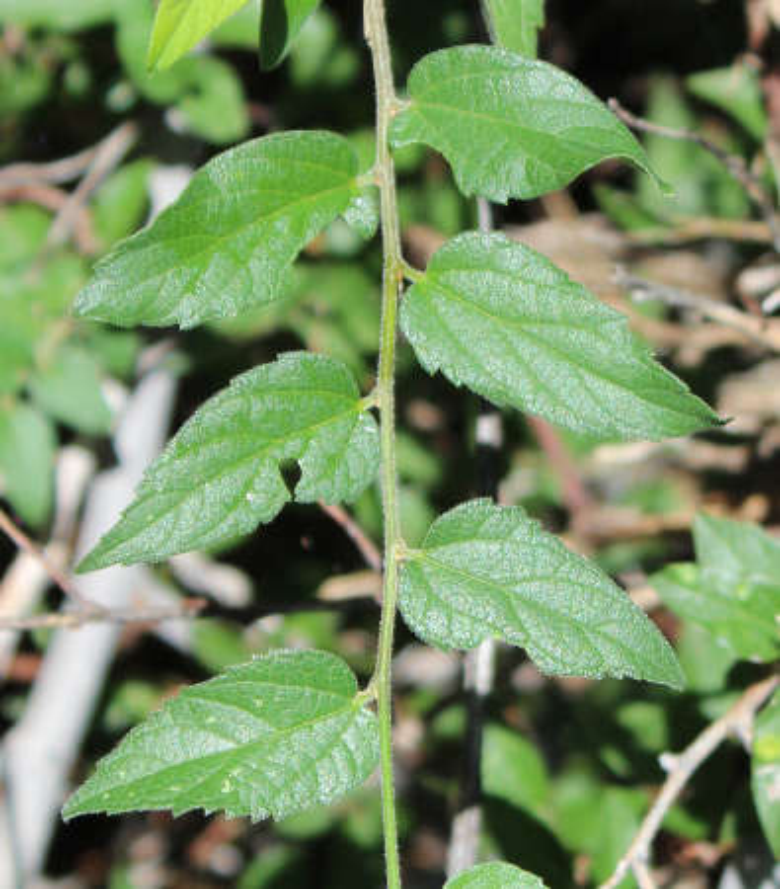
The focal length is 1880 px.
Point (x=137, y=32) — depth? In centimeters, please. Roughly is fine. About 40cm.
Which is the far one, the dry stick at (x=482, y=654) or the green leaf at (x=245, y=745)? The dry stick.
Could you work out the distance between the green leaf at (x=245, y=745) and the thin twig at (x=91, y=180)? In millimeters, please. About 217mm.
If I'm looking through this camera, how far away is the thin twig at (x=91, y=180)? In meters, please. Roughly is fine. About 0.45m.
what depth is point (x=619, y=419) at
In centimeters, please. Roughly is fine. About 27cm.
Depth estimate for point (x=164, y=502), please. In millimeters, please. About 271mm.
